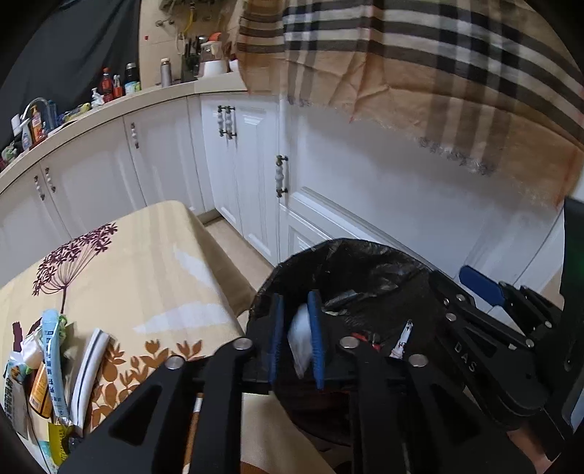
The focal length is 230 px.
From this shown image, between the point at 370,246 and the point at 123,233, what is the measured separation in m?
0.334

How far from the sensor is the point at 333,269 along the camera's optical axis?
330 millimetres

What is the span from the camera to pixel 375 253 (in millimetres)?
317

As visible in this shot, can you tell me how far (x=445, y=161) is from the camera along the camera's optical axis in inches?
9.96

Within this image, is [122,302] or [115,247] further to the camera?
[115,247]

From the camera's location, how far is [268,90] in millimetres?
378

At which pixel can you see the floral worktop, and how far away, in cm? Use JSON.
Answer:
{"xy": [145, 263], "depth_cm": 17.9}

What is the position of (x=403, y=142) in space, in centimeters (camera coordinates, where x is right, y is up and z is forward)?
(16.8, 15.9, 29.1)

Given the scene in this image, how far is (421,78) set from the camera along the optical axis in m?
0.178

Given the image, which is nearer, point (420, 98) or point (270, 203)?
point (420, 98)

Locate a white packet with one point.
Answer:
(301,337)

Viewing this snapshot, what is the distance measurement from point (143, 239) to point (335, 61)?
13.67 inches

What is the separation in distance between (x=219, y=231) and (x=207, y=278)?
1031 mm

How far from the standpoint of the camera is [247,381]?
65 mm

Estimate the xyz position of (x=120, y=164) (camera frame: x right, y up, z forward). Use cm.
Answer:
(-73.7, 33.7, 68.9)

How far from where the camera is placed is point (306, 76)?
29.7cm

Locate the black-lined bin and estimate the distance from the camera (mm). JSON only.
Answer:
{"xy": [350, 270], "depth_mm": 335}

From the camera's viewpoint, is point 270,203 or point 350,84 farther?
point 270,203

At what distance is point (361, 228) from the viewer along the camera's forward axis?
44.6cm

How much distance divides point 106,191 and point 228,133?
0.619 meters
